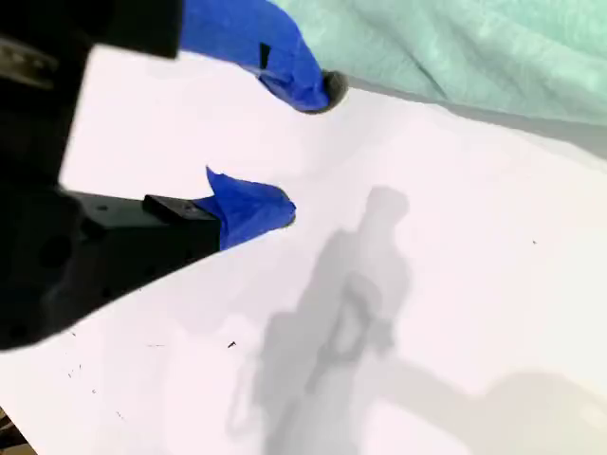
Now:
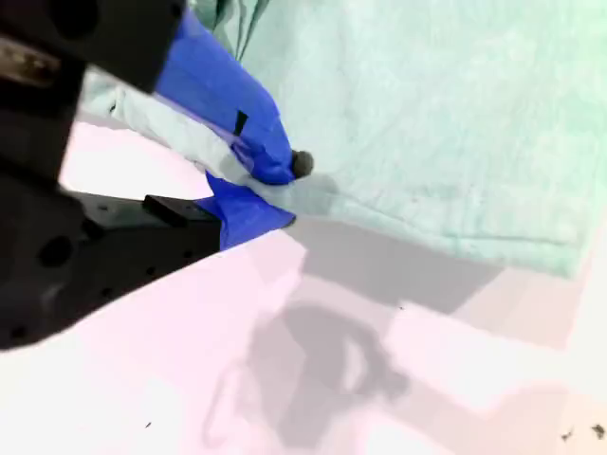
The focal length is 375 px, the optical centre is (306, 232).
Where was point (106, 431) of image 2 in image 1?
[190, 364]
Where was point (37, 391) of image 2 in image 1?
[115, 321]
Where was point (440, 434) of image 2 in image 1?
[584, 391]
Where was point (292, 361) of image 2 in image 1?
[404, 308]
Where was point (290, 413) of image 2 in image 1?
[400, 359]
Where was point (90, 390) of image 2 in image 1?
[171, 324]
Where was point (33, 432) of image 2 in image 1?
[114, 359]
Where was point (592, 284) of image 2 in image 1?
out of view
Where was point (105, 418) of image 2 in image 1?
[188, 352]
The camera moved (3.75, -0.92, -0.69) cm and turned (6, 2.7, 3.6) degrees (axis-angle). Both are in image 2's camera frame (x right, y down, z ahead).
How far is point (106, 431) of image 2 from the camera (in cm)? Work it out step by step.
In image 1: (190, 364)
Lens distortion: small
Without the rotation = (190, 364) rotated by (-6, -2.7, -3.6) degrees = (175, 421)
Shift in x = 175 − 106 = 69 px
Pixels from centre = 175 − 306 = -131 px
Depth = (focal length × move right − pixels from centre × move ahead) ÷ shift = (375 × 3.75 − (-131) × (-0.69)) ÷ 69 = (1406.25 − 90.39) ÷ 69 = 1315.86 ÷ 69 = 19.1 cm
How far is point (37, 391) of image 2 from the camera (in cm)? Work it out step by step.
In image 1: (115, 321)
Lens distortion: small
Without the rotation = (115, 321) rotated by (-6, -2.7, -3.6) degrees = (93, 380)
Shift in x = 93 − 37 = 56 px
Pixels from centre = 93 − 306 = -213 px
Depth = (focal length × move right − pixels from centre × move ahead) ÷ shift = (375 × 3.75 − (-213) × (-0.69)) ÷ 56 = (1406.25 − 146.97) ÷ 56 = 1259.28 ÷ 56 = 22.5 cm
